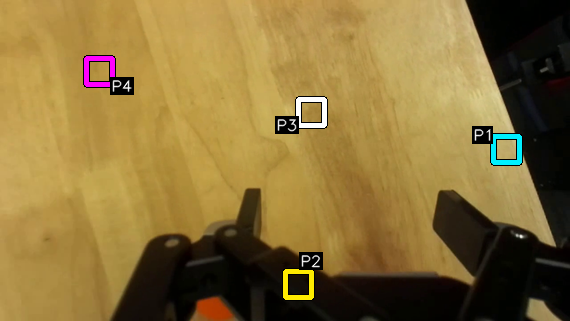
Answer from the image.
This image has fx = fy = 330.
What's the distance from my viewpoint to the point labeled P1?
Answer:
22.4 cm or so.
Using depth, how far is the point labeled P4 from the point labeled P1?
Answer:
About 29.0 cm apart.
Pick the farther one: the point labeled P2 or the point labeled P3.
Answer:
The point labeled P3, it's more distant.
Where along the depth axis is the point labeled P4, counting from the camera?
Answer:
Somewhere near 23.3 cm.
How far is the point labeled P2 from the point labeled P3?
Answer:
About 16.1 cm apart.
